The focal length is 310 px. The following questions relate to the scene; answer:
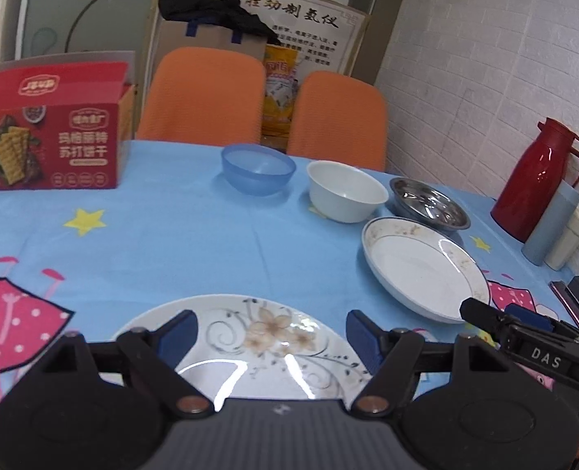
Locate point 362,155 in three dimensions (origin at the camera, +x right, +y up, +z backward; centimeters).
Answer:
(25.6, 28.0, -103.0)

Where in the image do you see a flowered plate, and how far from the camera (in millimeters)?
(270, 337), 205 millimeters

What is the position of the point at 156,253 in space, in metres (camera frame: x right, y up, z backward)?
(-0.123, -0.017, -0.265)

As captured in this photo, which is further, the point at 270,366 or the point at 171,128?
the point at 171,128

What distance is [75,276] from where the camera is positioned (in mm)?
212

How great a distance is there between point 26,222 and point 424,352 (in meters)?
0.364

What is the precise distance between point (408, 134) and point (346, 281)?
1.027 meters

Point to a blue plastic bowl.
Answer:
(257, 167)

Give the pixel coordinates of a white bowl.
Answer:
(346, 190)

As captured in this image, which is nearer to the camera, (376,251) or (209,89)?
(376,251)

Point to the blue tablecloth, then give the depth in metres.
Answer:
(176, 238), 0.289 metres

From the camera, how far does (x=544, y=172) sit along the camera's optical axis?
1.618ft

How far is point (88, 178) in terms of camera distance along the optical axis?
307 mm

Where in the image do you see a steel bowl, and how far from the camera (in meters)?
[429, 202], 0.479 meters

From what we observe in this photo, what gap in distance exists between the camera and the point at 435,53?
0.941 meters

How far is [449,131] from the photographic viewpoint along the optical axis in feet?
2.988

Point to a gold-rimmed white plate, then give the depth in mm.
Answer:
[422,267], 357 mm

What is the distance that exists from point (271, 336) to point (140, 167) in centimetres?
31.3

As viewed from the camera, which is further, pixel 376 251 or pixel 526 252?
pixel 526 252

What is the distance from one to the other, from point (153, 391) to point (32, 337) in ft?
0.602

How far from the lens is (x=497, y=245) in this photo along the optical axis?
0.495 metres

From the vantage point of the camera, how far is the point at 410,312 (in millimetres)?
290

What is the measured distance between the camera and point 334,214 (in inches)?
15.06
